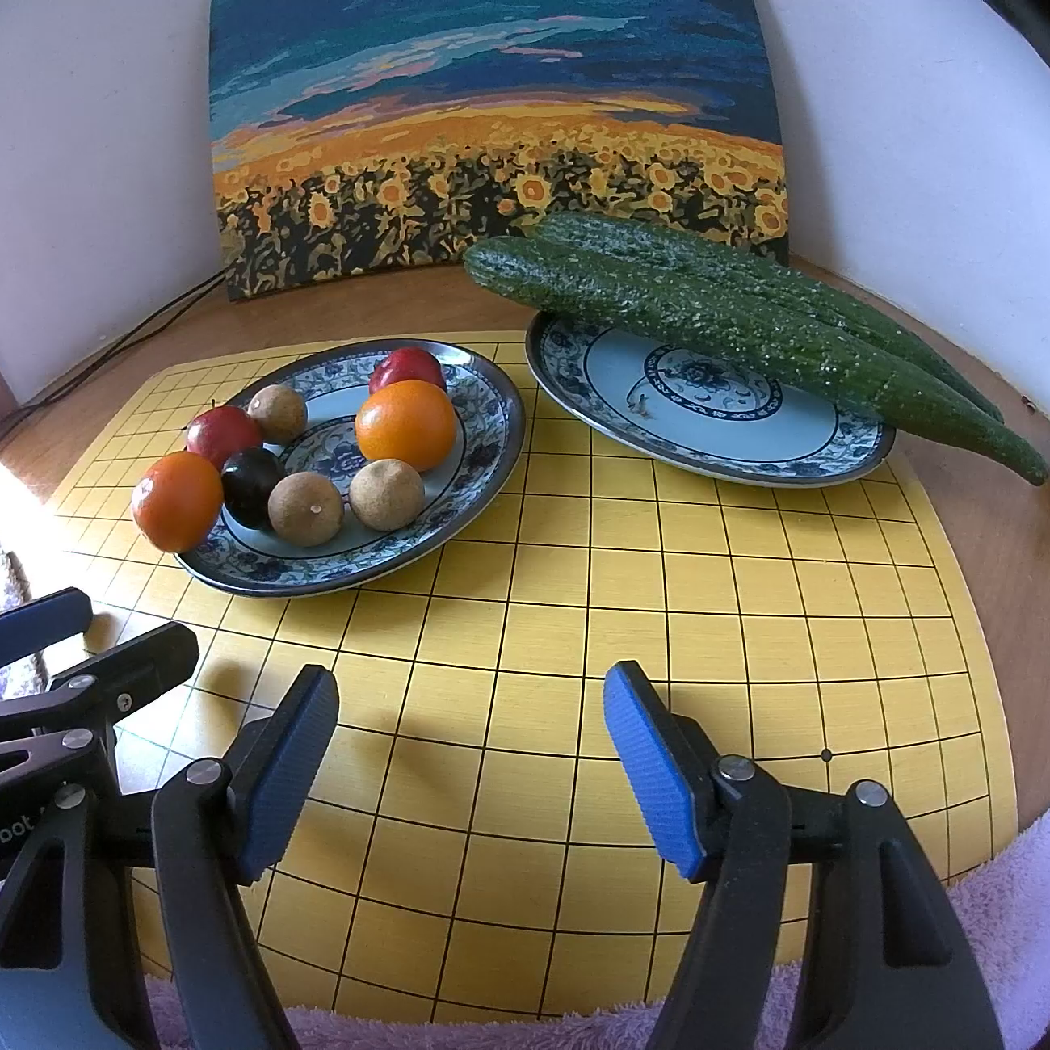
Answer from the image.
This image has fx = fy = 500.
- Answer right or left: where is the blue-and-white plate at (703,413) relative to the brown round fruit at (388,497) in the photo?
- Right.
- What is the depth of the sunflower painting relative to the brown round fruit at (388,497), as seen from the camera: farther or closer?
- Farther.
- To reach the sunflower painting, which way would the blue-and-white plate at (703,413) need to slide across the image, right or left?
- Left.
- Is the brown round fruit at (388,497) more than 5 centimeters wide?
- No.
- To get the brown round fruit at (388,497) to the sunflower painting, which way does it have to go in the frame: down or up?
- Up.
